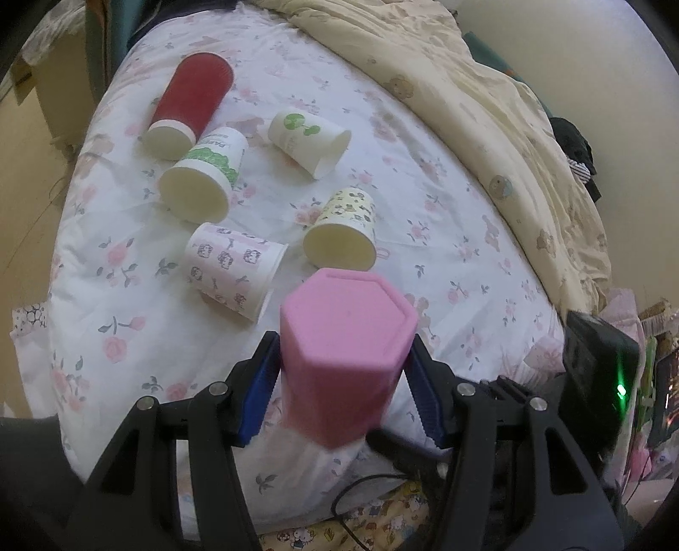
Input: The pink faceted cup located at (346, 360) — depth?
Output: It's 8.4 cm away.
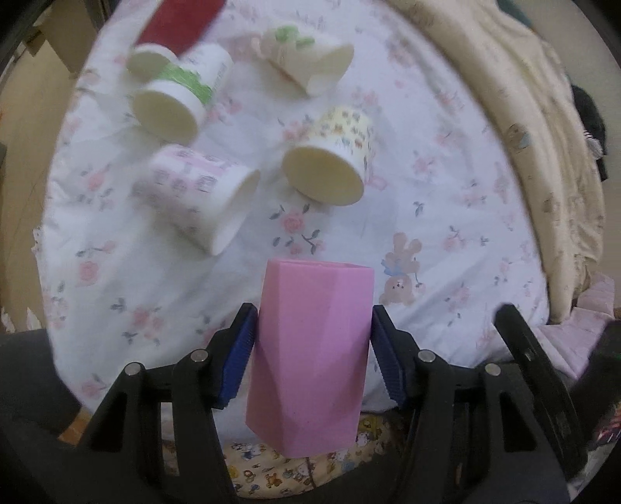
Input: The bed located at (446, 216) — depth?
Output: It's 26.2 cm away.
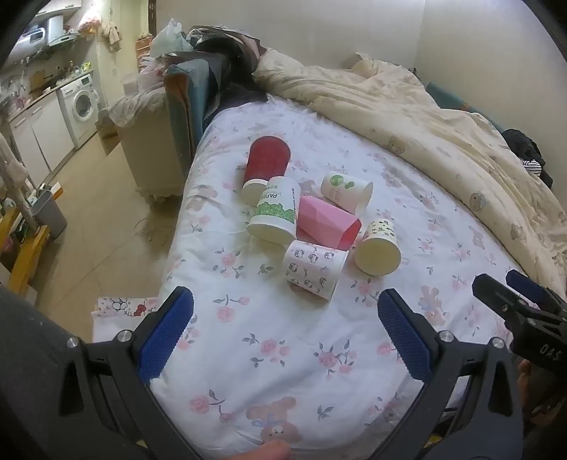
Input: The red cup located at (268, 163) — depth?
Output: It's 37.5 cm away.
